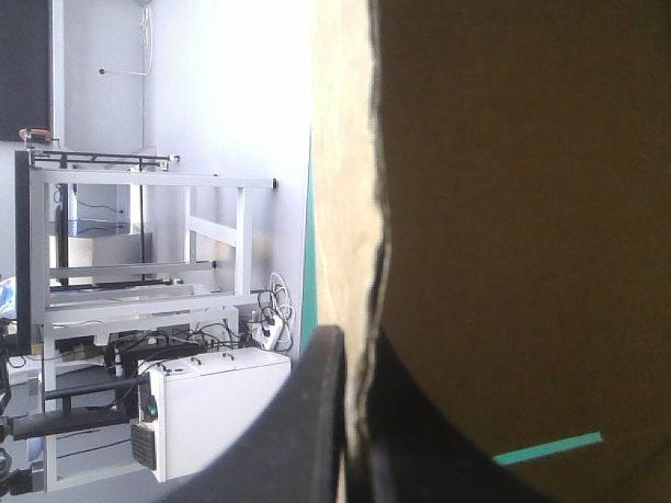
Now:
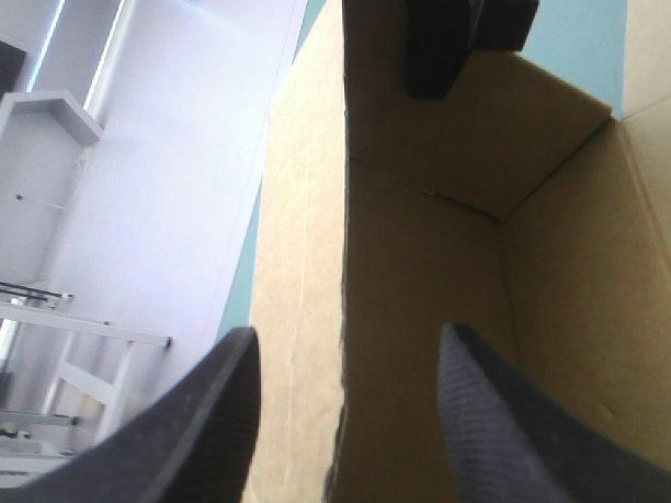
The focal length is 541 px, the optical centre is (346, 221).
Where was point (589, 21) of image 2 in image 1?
out of view
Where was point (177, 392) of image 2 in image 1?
on the gripper
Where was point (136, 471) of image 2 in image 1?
on the gripper
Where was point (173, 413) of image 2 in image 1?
on the gripper
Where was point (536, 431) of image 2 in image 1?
on the gripper
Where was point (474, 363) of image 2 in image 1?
on the gripper
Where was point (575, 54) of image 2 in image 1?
out of view
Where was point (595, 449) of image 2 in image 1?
on the gripper
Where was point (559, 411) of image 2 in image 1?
on the gripper
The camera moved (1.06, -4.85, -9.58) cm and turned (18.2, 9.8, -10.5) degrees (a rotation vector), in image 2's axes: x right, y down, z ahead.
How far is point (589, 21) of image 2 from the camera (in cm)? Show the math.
Same point in image 1: out of view, so can't triangulate
Depth by eye ~ 38.2 cm
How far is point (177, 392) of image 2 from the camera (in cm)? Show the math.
Same point in image 1: it moves with the camera, so can't triangulate
Depth by eye ~ 8.8 cm
